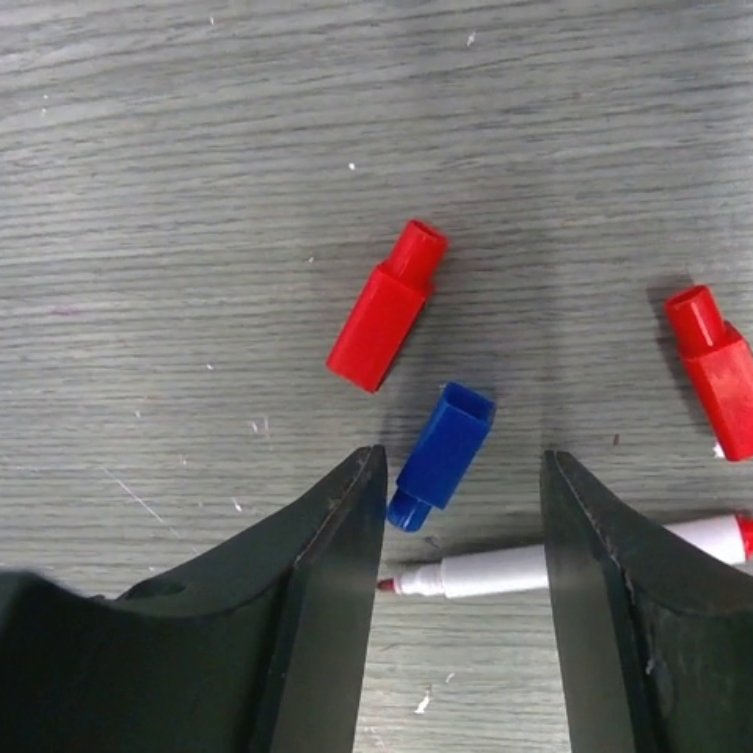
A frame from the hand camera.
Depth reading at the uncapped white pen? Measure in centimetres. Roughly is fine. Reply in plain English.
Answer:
About 15 cm from the camera.
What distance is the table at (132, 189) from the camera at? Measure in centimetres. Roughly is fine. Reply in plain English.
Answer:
14 cm from the camera.
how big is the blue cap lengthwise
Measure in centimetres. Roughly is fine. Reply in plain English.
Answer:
close to 3 cm
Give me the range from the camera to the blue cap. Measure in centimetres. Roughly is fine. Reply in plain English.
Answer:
That's 14 cm.
